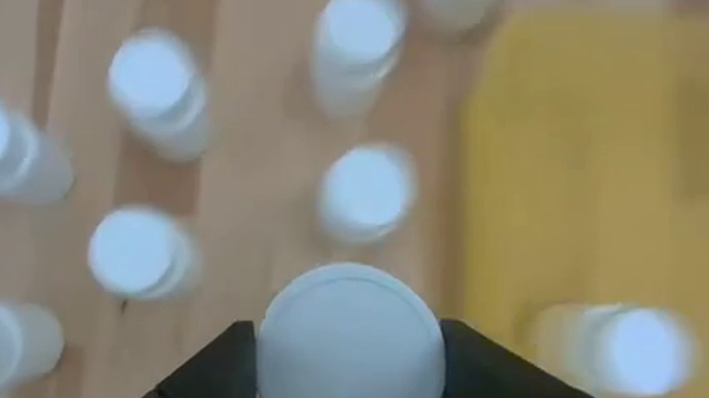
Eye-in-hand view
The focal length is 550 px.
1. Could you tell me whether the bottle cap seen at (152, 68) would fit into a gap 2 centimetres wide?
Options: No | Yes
No
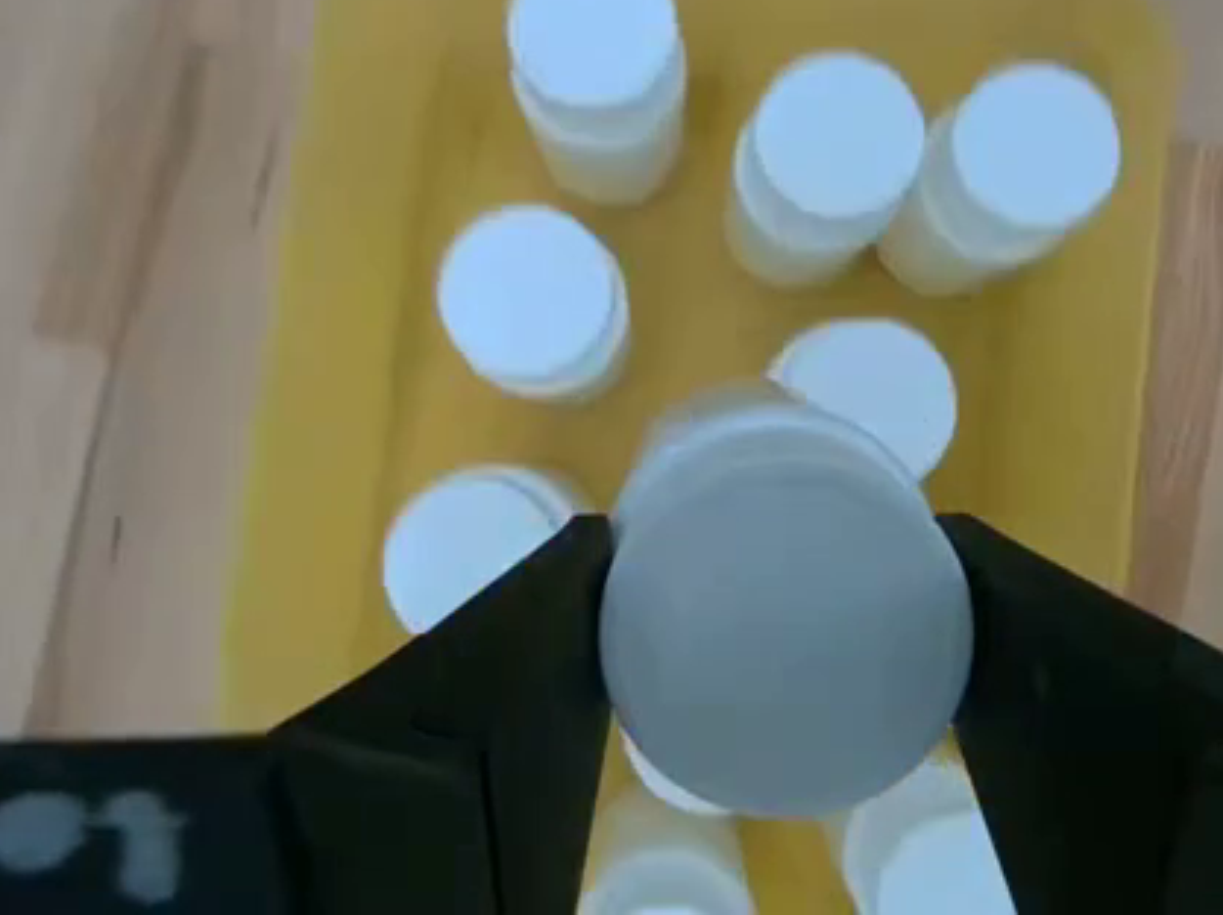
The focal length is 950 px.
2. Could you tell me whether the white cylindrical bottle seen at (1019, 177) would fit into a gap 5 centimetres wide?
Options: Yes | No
Yes
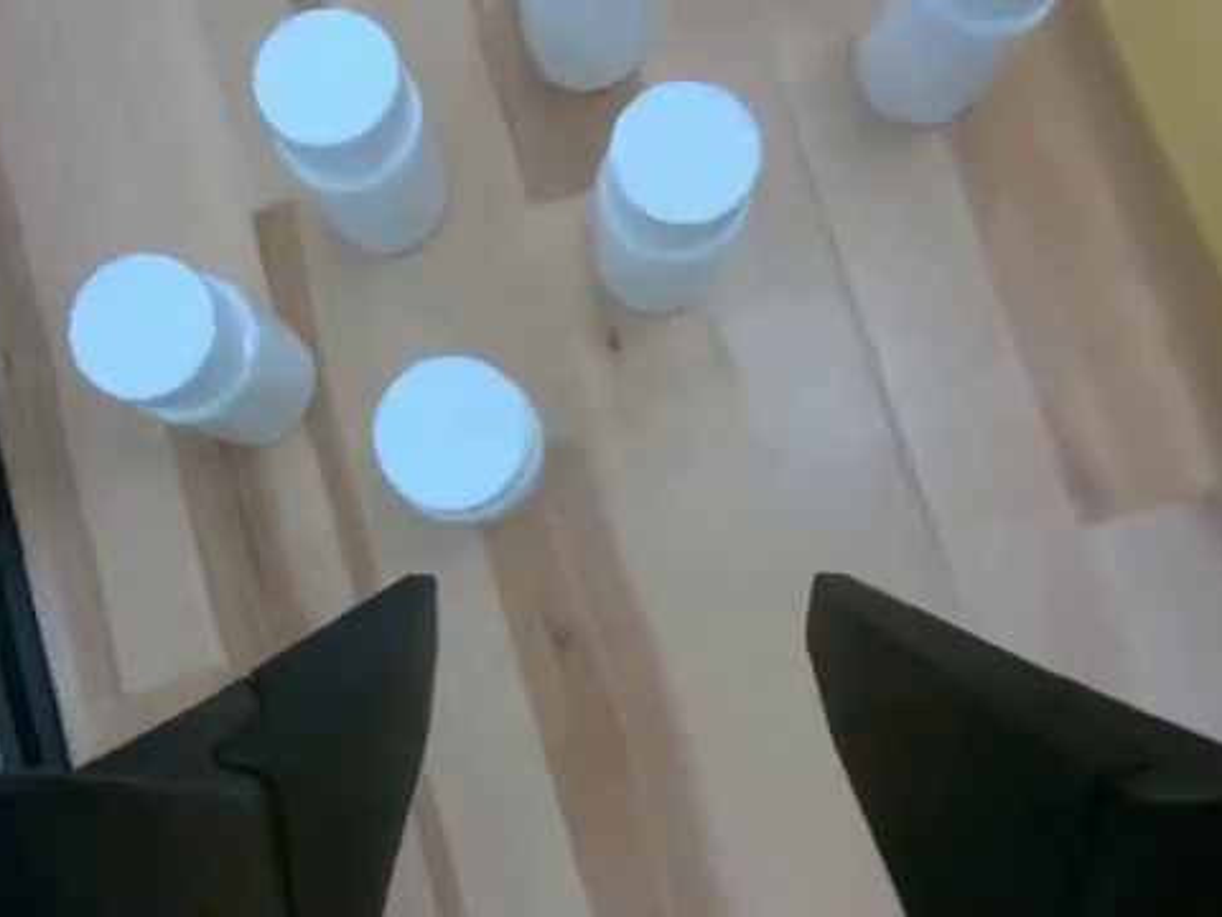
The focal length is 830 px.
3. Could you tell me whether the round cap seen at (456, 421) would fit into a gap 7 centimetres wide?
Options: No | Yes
Yes
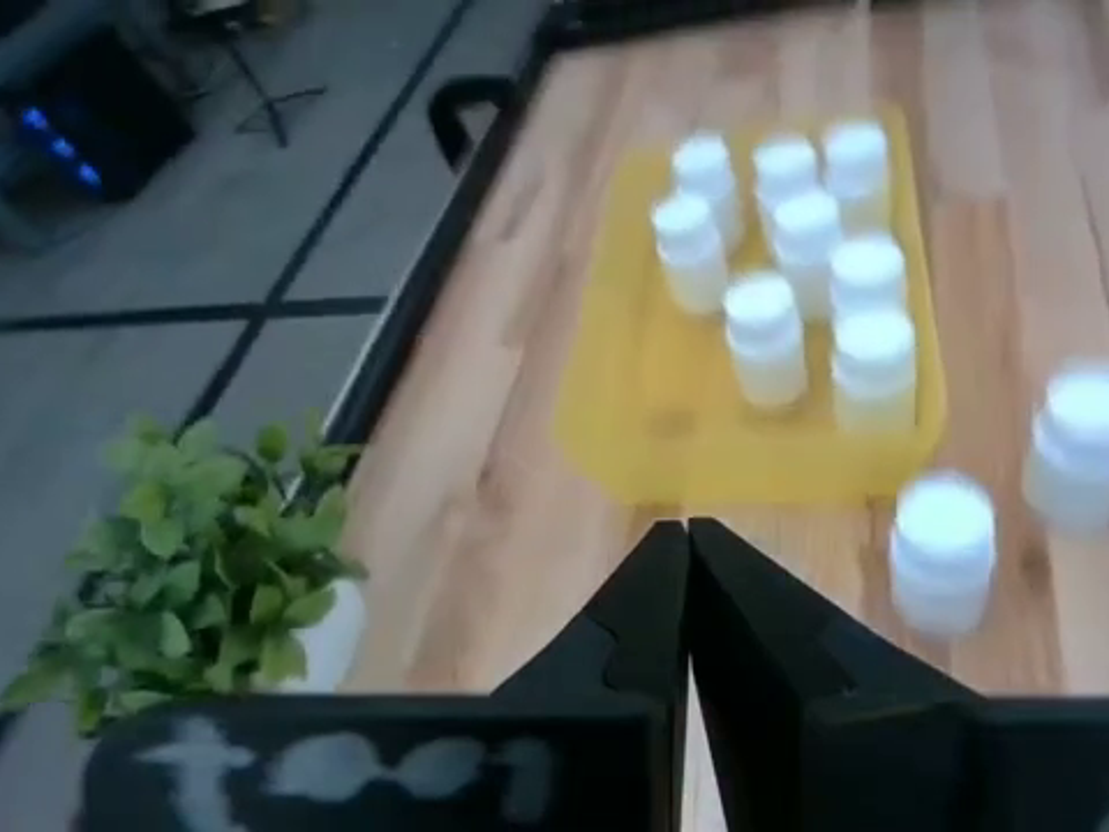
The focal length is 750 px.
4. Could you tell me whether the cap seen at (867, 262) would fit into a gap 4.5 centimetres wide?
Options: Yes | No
Yes
